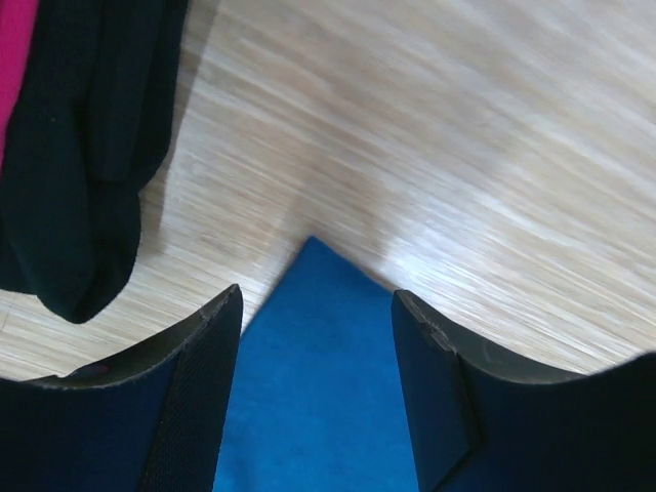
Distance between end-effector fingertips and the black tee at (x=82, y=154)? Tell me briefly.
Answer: Close to 8.9 cm.
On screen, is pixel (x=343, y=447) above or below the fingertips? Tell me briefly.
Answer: In the camera image, pixel (x=343, y=447) is below the fingertips.
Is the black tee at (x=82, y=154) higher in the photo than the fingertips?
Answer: Yes.
